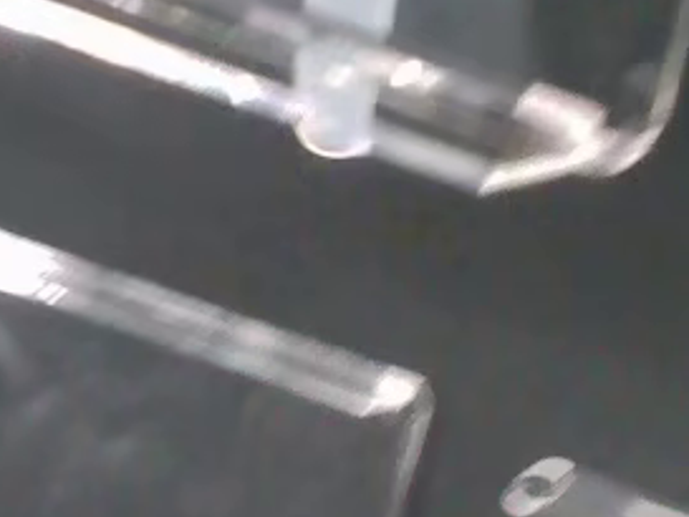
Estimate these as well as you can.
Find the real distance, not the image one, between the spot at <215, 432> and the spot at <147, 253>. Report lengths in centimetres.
4.8 cm.

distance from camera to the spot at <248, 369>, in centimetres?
33.8 cm.

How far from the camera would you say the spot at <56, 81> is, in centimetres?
37.4 cm.

